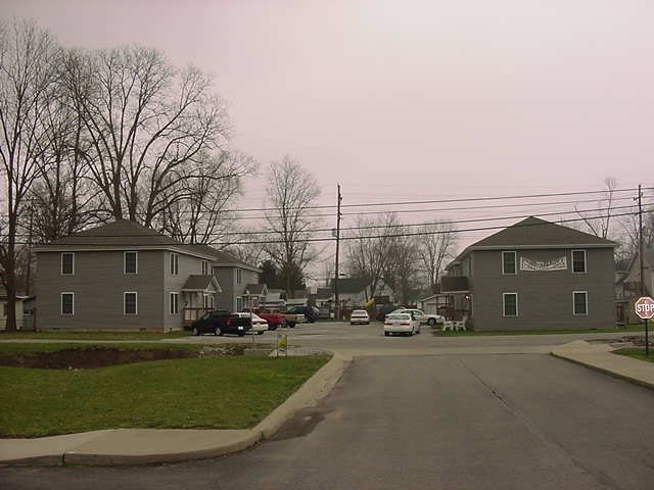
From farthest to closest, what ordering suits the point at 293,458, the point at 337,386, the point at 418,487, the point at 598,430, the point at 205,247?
the point at 205,247, the point at 337,386, the point at 598,430, the point at 293,458, the point at 418,487

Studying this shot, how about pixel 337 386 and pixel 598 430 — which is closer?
pixel 598 430

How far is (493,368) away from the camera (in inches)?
884

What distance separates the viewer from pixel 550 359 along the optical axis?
25422 mm

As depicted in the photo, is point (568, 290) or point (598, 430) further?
point (568, 290)

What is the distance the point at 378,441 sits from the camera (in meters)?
10.4

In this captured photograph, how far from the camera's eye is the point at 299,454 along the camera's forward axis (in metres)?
9.62

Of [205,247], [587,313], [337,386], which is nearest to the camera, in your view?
[337,386]

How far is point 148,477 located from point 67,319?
144 ft

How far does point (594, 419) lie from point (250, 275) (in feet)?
212

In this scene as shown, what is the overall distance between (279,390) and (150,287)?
34.7 m

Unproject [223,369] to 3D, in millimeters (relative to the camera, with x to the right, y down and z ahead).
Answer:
(-3199, 3829, 21578)

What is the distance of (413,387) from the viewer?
57.5 ft

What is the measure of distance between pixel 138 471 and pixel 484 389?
1009 cm

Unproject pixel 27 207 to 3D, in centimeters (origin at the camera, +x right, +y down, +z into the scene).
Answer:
(-2411, -300, 5625)

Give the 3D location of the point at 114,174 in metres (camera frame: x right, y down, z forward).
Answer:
(-17.81, -5.96, 58.75)

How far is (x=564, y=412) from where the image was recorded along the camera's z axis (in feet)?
42.3

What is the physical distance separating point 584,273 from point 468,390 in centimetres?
3512

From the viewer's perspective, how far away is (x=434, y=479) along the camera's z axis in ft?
26.2

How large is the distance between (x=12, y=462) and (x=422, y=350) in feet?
78.6

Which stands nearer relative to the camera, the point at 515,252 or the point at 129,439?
the point at 129,439

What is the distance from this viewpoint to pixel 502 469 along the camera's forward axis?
8.44 meters

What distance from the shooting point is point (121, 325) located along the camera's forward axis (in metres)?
48.9
